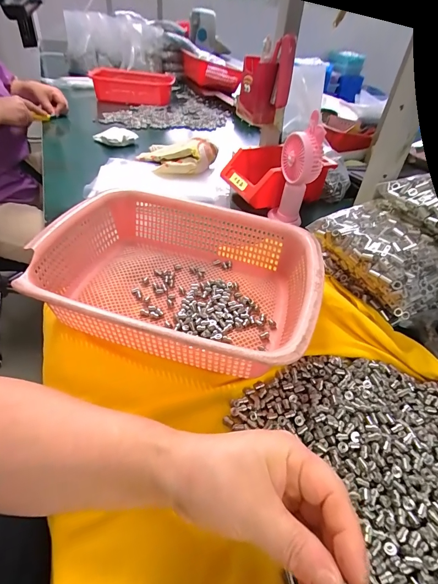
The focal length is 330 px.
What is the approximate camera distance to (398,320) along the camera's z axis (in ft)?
1.31

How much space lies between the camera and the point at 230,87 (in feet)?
4.43

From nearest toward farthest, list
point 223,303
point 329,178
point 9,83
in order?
1. point 223,303
2. point 329,178
3. point 9,83

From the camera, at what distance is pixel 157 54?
4.603 feet

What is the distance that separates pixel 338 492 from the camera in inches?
6.69

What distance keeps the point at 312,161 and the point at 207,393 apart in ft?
1.23

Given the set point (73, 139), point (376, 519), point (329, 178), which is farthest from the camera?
point (73, 139)

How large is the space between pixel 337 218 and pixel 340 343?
0.16 meters

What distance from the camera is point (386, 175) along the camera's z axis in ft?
1.40

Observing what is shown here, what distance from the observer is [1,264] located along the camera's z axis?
93.6cm

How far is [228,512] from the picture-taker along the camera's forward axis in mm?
171

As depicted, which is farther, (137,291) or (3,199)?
(3,199)

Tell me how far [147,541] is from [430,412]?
26.6cm

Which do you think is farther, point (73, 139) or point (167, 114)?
point (167, 114)

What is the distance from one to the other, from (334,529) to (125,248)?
397 mm

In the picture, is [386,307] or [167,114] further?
[167,114]

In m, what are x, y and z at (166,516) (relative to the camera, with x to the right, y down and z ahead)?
(-0.039, 0.165, 0.239)

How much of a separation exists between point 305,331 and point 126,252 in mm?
283

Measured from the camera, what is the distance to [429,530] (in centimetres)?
23.4

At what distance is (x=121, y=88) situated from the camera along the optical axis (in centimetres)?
111.5

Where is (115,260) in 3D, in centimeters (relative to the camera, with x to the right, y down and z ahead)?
(-14.0, -4.2, 44.1)

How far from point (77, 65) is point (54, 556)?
5.480 ft

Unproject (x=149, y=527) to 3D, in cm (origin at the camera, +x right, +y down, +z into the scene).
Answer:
(-5.0, 16.8, 23.2)
